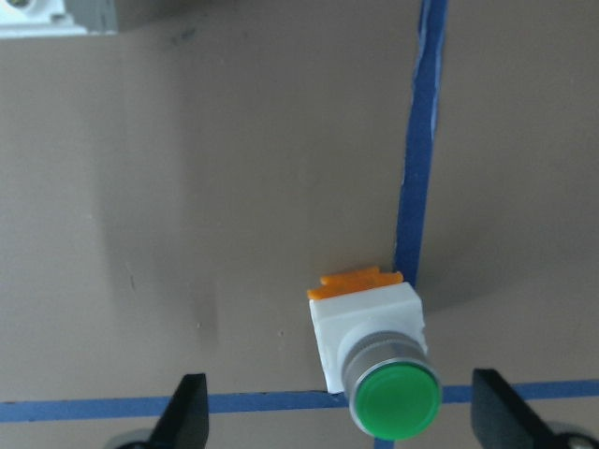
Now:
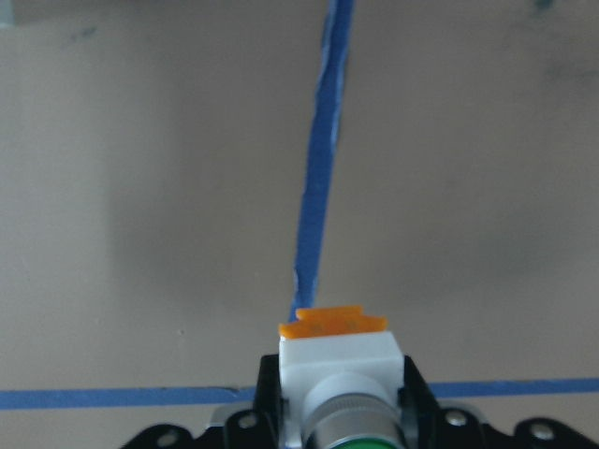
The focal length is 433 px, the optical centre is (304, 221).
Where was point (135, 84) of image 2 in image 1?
[233, 83]
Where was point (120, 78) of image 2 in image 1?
[219, 77]
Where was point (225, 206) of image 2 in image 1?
[322, 202]
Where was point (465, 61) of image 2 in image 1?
[569, 33]
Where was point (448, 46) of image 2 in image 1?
[551, 19]
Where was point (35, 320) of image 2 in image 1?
[138, 327]
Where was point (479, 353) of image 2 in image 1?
[588, 346]
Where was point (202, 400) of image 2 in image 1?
[301, 405]
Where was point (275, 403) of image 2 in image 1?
on the gripper
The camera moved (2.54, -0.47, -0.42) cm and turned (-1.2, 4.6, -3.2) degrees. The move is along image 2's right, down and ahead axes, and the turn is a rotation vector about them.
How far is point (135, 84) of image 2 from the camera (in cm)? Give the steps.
In image 1: (233, 83)
Lens distortion: small
Without the rotation = (233, 83) rotated by (1.2, -4.6, 3.2) degrees = (204, 66)
Parallax in x = 204 - 135 = 69 px
Pixels from centre = 204 - 304 = -100 px
Depth = (focal length * move right - pixels from centre * move ahead) / parallax = (433 * 2.54 - (-100) * (-0.42)) / 69 = (1099.82 - 42) / 69 = 1057.82 / 69 = 15.3 cm
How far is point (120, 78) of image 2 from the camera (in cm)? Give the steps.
In image 1: (219, 77)
Lens distortion: small
Without the rotation = (219, 77) rotated by (1.2, -4.6, 3.2) degrees = (190, 58)
Parallax in x = 190 - 120 = 70 px
Pixels from centre = 190 - 304 = -114 px
Depth = (focal length * move right - pixels from centre * move ahead) / parallax = (433 * 2.54 - (-114) * (-0.42)) / 70 = (1099.82 - 47.88) / 70 = 1051.94 / 70 = 15.0 cm
